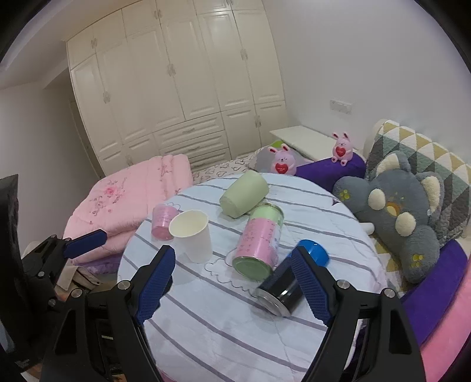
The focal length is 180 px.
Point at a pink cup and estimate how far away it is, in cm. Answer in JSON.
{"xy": [162, 212], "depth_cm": 40.2}
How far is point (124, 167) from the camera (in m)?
1.863
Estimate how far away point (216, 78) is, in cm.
158.8
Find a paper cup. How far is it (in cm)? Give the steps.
Pixel: (188, 227)
Edges: (187, 211), (193, 261)
Span in pixels = sqrt((193 - 187)^2 + (261 - 211)^2) = 50 px
Actual span ≈ 9.8 cm
Depth = focal length * actual span / span in pixels = 180 * 9.8 / 50 = 35.3 cm
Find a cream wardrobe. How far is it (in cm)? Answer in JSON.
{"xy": [185, 77], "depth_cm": 151.3}
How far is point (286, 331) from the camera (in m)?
0.198
